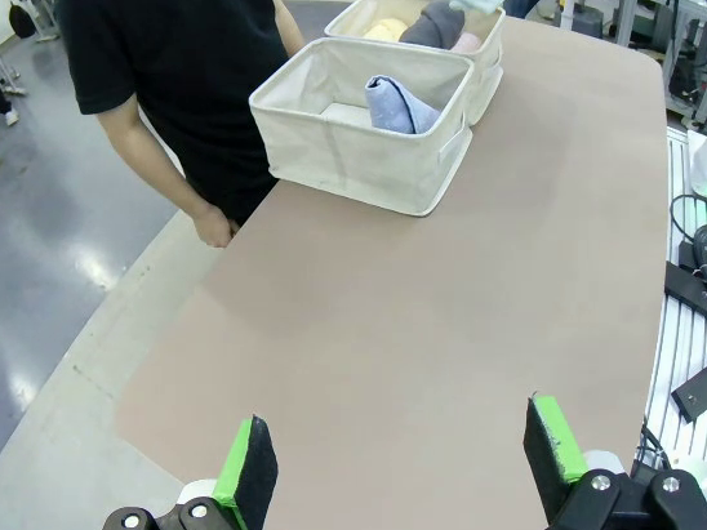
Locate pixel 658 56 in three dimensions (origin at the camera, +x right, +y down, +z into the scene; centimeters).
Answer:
(176.0, -122.8, 210.3)

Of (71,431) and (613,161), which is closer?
(613,161)

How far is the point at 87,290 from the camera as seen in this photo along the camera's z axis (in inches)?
70.93

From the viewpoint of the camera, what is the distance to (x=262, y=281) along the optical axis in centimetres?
61.6

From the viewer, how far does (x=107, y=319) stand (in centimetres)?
169.0

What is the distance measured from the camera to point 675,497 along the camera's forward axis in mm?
74

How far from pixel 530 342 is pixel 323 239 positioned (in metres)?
0.310

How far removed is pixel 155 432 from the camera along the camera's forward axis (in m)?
0.504

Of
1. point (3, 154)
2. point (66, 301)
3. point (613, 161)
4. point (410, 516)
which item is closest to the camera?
point (410, 516)

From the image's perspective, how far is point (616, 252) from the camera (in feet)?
1.924

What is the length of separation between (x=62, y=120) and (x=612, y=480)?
3.545 meters

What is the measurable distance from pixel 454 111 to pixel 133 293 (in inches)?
61.84

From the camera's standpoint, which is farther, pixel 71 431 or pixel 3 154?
pixel 3 154

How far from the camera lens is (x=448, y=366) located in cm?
52.1

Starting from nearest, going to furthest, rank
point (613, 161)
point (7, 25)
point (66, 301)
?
point (613, 161) < point (66, 301) < point (7, 25)

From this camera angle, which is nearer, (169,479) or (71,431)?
(169,479)

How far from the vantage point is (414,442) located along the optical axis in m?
0.473

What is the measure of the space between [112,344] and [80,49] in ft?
4.270

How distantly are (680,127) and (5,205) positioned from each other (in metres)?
3.933

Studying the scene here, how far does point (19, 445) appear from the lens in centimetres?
137.9

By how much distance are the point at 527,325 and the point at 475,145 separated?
333mm

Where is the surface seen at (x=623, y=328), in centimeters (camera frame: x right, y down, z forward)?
(34.2, 7.7, 51.9)

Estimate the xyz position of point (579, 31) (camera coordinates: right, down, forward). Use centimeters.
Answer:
(120.8, -126.0, 208.0)
